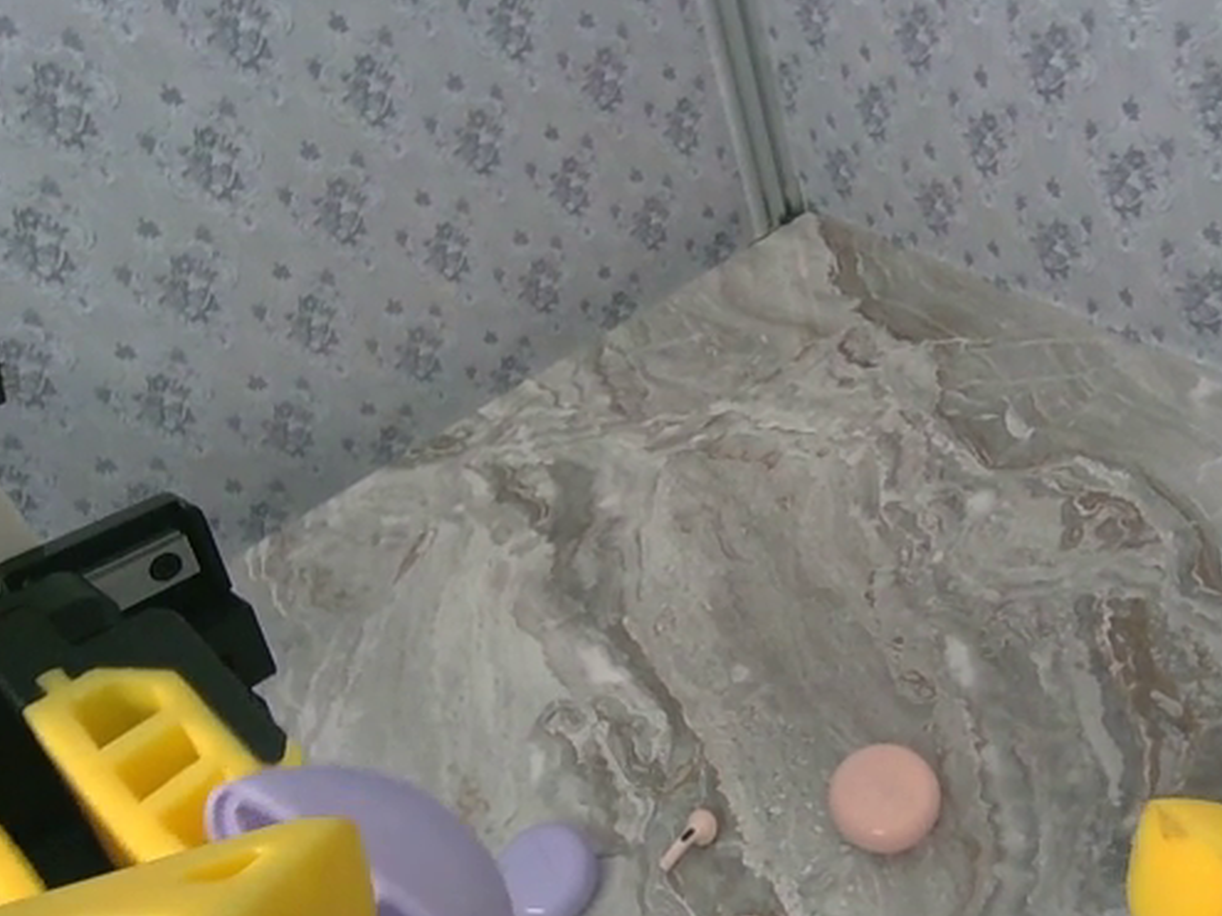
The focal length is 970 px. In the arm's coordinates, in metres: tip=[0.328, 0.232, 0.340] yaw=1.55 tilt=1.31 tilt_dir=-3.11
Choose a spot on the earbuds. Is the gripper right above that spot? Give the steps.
Earbuds: at (689, 835)
Where the gripper would land: below the image
Offset right in the image ≈ -0.091 m
Offset up in the image ≈ 0.187 m
Image right, in the arm's axes = (cos(yaw), sin(yaw)) = (cos(1.55), sin(1.55)) = (0.021, 1.000)
Image up, in the arm's axes = (-sin(yaw), cos(yaw)) = (-1.000, 0.021)
Move = offset right · image right + offset up · image up = -0.091 · (0.021, 1.000) + 0.187 · (-1.000, 0.021) = (-0.189, -0.087) m
Goal = tip + move = (0.328, 0.232) + (-0.189, -0.087) = (0.139, 0.145) m
Length of the move = √((-0.189)² + (-0.087)²) = 0.208 m
Lined up (within 0.02 m)? 0.208 ≥ 0.02, so no
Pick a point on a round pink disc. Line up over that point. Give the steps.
Round pink disc: at (885, 798)
Where the gripper would land: below the image
Offset right in the image ≈ 0.000 m
Offset up in the image ≈ 0.185 m
Image right, in the arm's axes = (cos(yaw), sin(yaw)) = (cos(1.55), sin(1.55)) = (0.021, 1.000)
Image up, in the arm's axes = (-sin(yaw), cos(yaw)) = (-1.000, 0.021)
Move = offset right · image right + offset up · image up = 0.000 · (0.021, 1.000) + 0.185 · (-1.000, 0.021) = (-0.185, 0.004) m
Goal = tip + move = (0.328, 0.232) + (-0.185, 0.004) = (0.143, 0.236) m
Length of the move = √((-0.185)² + 0.004²) = 0.185 m
Lined up before moving (within 0.02 m)? 0.185 ≥ 0.02, so no
